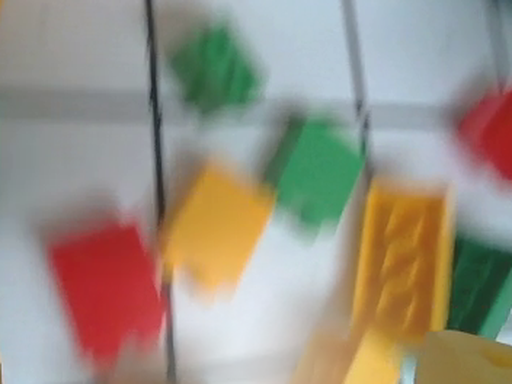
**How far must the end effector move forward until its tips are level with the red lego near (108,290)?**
Close to 0.077 metres.

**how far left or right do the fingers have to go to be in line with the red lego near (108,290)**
I'd say 0.031 metres left.

